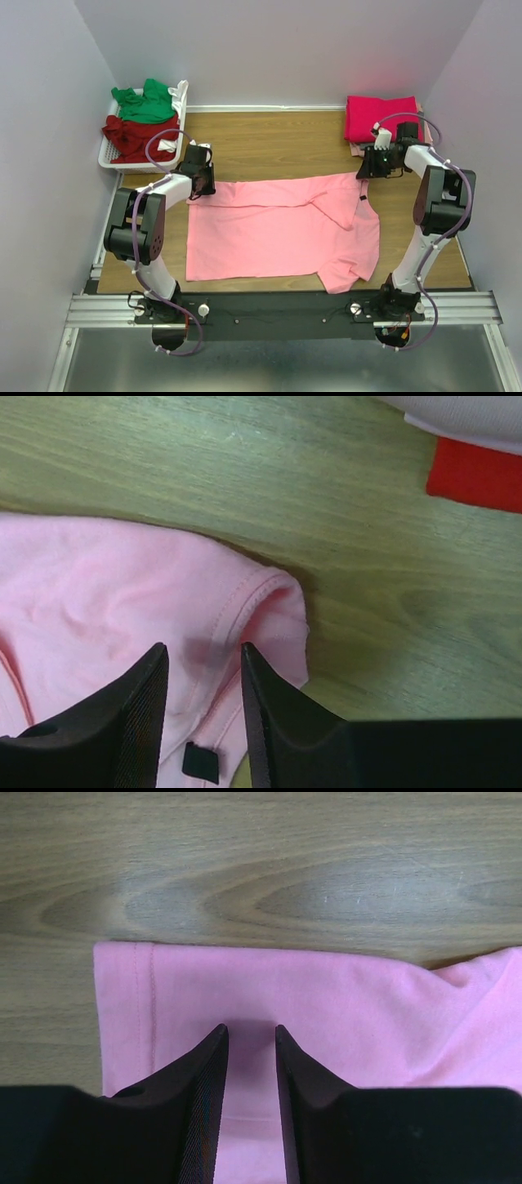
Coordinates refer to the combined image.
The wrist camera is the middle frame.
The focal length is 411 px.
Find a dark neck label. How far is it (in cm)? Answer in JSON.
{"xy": [201, 764], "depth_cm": 19.0}
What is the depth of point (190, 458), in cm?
15.9
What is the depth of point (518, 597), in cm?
13.1
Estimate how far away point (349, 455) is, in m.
0.14
